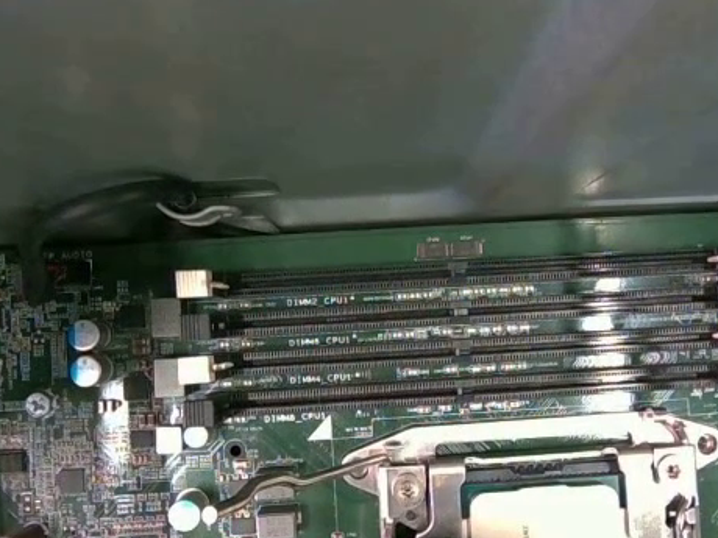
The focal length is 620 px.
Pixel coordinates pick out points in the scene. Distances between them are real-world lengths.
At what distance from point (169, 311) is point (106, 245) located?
2.7cm

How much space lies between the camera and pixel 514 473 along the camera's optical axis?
0.153 m

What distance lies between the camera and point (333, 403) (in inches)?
6.32

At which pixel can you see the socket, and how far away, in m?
[703,443], 0.158 m

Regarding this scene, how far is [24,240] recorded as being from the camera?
0.131m

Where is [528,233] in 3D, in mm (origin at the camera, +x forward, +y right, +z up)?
(162, 45, 9)

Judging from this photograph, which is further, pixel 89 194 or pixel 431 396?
pixel 431 396

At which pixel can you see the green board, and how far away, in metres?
(49, 462), 0.162 metres

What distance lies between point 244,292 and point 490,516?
0.085 m

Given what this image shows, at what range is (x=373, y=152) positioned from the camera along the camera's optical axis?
114 mm

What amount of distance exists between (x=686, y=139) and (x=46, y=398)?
16.0 cm

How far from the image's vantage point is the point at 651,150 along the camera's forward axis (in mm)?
114

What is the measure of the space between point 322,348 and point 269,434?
2.7 centimetres

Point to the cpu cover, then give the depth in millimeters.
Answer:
(676, 532), 151 millimeters

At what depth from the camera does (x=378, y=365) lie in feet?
0.526

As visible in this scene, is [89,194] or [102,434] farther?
[102,434]

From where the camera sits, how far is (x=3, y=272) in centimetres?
16.7

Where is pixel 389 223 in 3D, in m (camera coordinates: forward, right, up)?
(0.167, 0.008, 0.012)

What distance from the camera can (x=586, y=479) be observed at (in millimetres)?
151

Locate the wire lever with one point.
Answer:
[294, 481]
